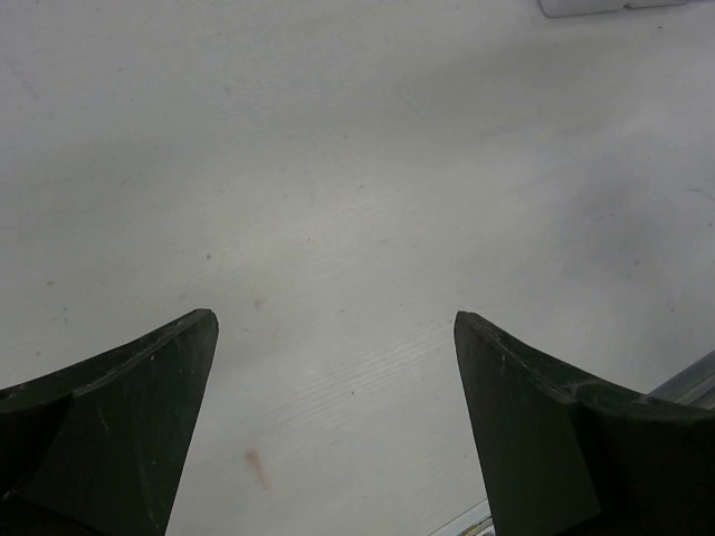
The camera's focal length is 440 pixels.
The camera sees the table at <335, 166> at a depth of 32.2 centimeters.
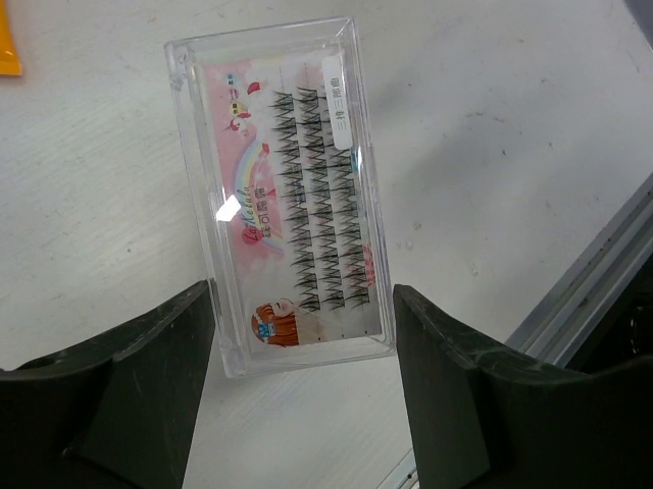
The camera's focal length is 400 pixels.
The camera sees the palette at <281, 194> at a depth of 14.4 centimeters.
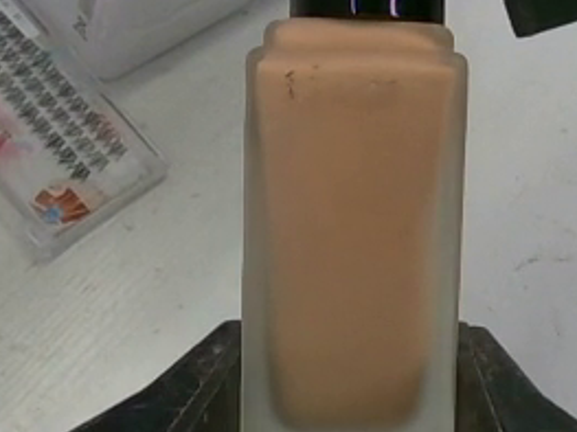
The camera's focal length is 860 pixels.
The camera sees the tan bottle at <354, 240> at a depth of 12.2 centimeters.
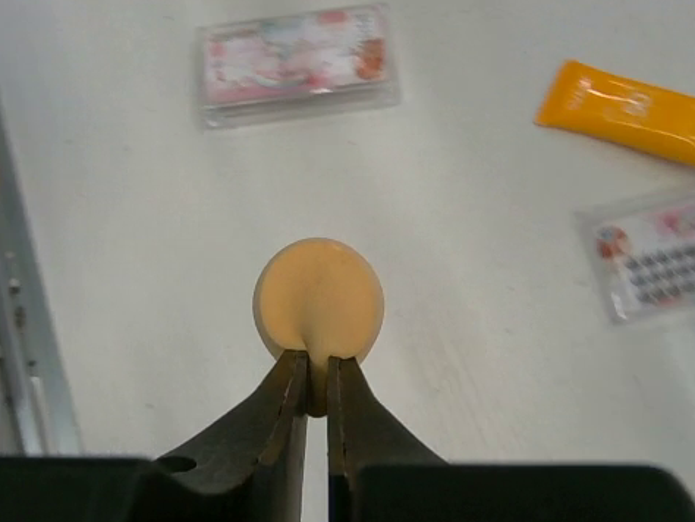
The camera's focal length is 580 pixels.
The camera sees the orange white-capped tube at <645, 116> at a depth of 31.3 centimeters.
